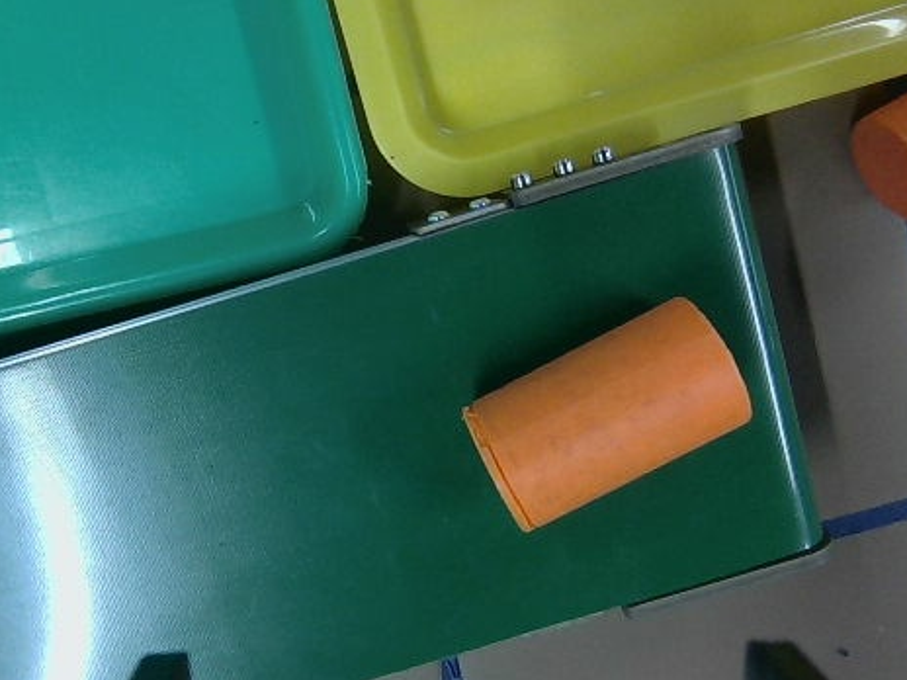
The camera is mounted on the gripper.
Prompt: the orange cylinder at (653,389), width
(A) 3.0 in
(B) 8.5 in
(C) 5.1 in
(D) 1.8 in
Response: (D) 1.8 in

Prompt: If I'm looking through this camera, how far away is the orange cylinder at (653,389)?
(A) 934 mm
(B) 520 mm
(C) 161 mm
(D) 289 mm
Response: (D) 289 mm

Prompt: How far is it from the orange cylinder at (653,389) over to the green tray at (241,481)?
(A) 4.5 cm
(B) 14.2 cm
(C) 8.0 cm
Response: (B) 14.2 cm

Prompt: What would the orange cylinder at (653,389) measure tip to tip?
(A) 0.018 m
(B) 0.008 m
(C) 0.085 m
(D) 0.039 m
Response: (C) 0.085 m

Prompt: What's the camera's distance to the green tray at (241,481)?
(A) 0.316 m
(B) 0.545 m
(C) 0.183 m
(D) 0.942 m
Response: (A) 0.316 m

